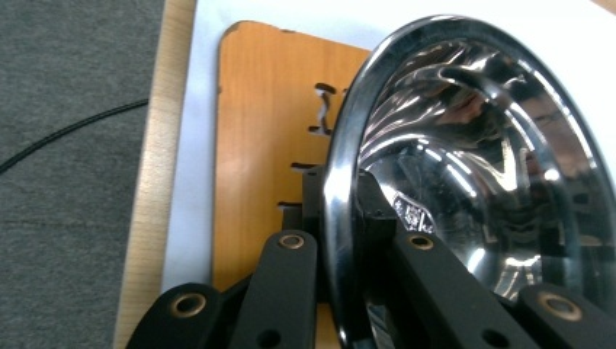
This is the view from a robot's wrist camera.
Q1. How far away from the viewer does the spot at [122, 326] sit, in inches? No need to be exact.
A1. 4 inches

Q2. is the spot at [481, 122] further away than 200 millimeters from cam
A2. nope

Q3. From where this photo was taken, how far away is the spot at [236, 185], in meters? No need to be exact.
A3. 0.11 meters

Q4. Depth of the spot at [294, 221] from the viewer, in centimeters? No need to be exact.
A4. 11 centimeters

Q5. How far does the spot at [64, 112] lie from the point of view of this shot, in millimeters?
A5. 701 millimeters

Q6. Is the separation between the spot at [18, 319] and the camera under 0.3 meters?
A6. nope

